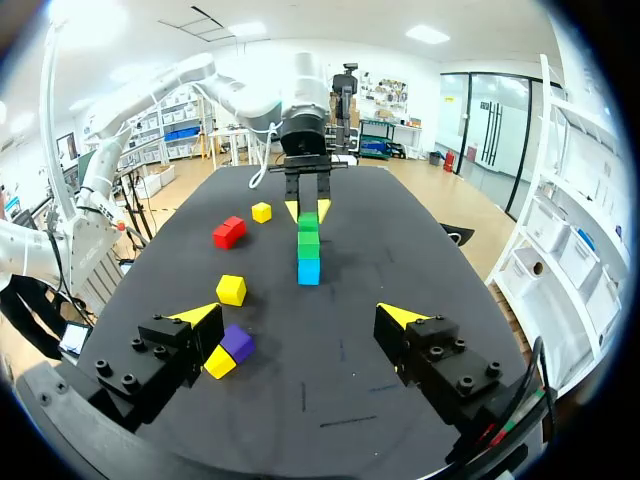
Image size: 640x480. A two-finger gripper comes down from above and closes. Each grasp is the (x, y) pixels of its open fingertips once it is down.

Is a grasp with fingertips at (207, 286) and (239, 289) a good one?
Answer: No

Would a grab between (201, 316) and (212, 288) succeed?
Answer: No

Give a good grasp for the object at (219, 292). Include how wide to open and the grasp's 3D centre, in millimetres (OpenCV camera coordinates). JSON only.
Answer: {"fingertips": [[214, 287], [258, 290]], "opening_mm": 68, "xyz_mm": [-100, 82, 284]}

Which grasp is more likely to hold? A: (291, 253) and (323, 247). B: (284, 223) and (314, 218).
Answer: A

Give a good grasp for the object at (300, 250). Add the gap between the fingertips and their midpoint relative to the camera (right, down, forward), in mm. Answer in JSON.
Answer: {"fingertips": [[291, 248], [325, 244]], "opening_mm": 55, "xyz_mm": [4, 22, 329]}

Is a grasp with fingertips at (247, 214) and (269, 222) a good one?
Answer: Yes

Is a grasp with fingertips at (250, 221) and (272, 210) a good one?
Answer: Yes

